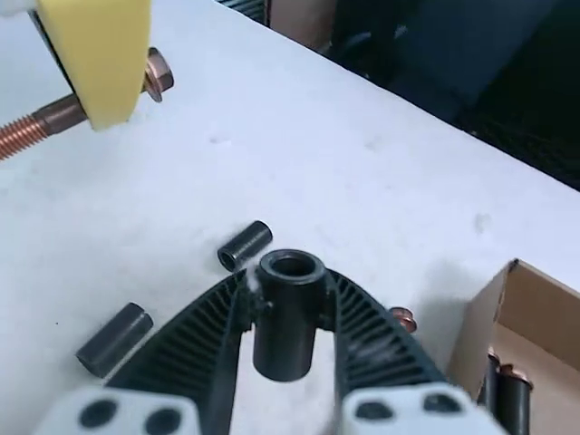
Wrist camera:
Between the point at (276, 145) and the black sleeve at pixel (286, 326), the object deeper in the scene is the point at (276, 145).
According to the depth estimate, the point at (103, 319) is 8.5 inches from the camera.
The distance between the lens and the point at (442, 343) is 10.0 inches.
